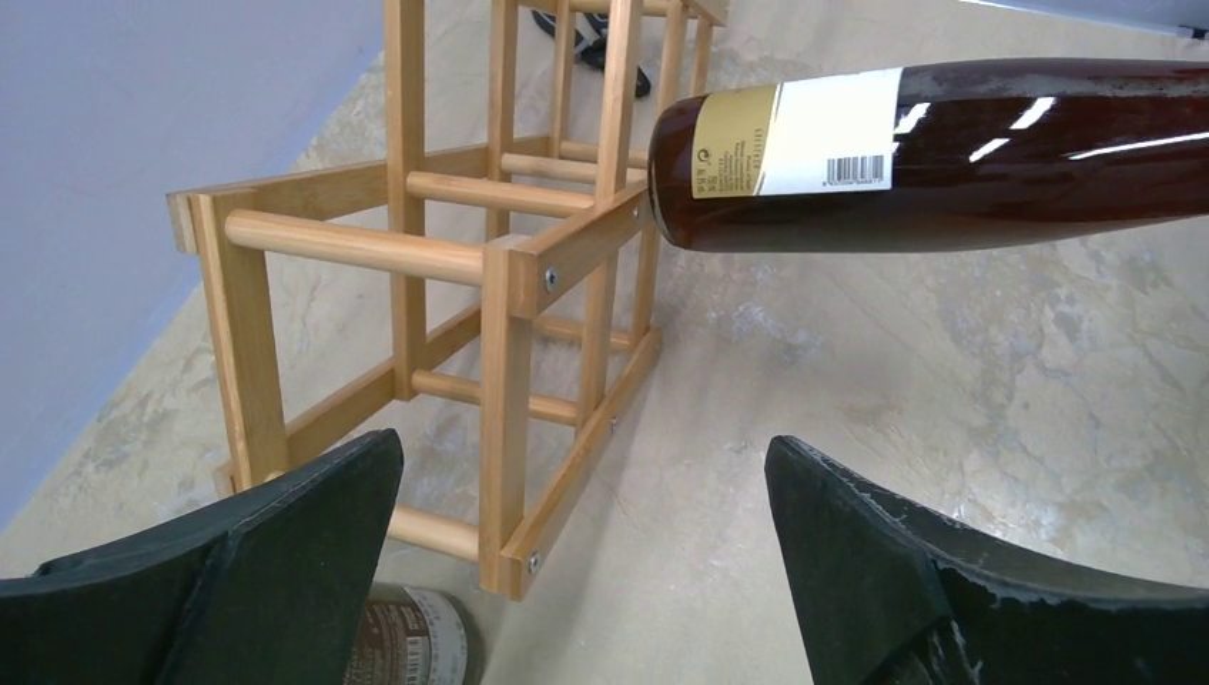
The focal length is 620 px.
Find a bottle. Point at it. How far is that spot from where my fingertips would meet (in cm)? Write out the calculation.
Where the fingertips would meet: at (581, 447), depth ≈ 14.8 cm
Bottle: at (993, 153), depth ≈ 21.4 cm
Ahead = object depth - fingertip depth = 21.4 - 14.8 = 6.6 cm
Right of the fingertips ≈ 14.1 cm
Down from the fingertips ≈ -9.2 cm
Total distance = sqrt(ahead^2 + right^2 + down^2) = sqrt(6.6^2 + 14.1^2 + (-9.2)^2) = 18.1 cm
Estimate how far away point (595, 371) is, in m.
0.296
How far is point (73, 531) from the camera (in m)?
0.421
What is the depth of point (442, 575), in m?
0.376
